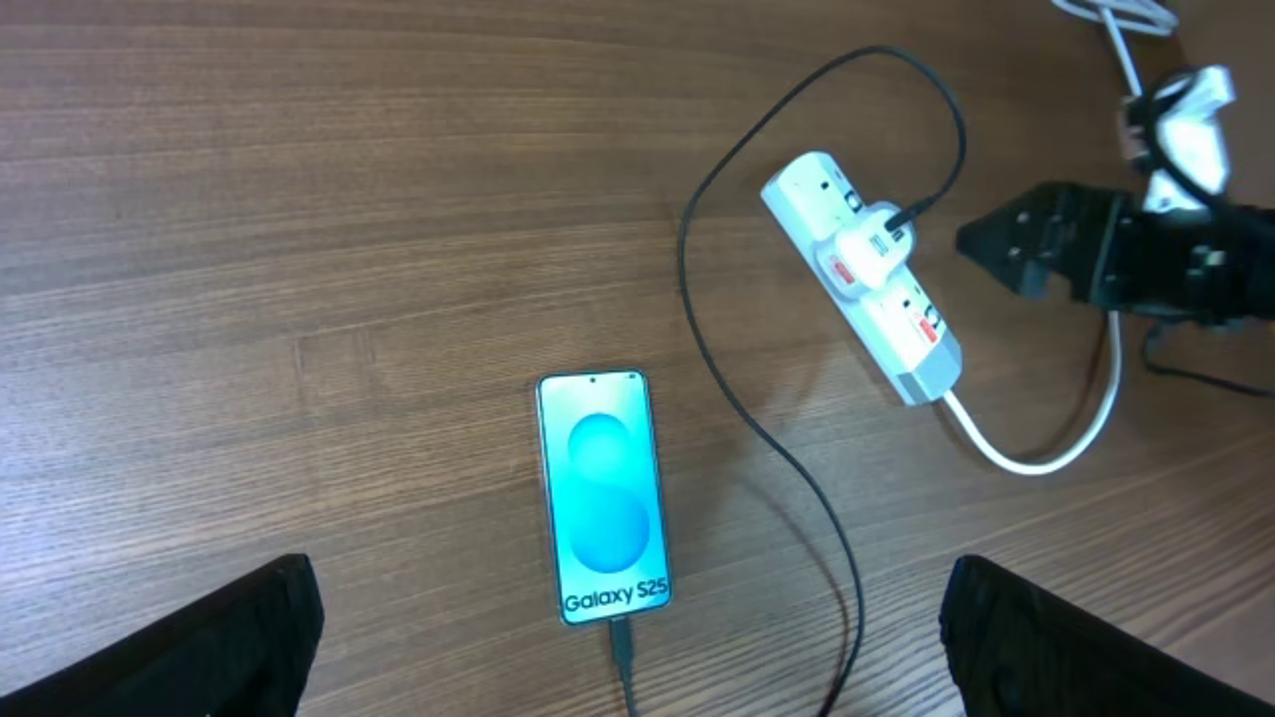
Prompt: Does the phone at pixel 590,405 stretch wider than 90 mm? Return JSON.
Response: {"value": false}

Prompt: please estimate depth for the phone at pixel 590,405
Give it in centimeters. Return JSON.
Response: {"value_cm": 39.6}

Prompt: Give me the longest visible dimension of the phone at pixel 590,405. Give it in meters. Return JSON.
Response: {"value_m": 0.144}

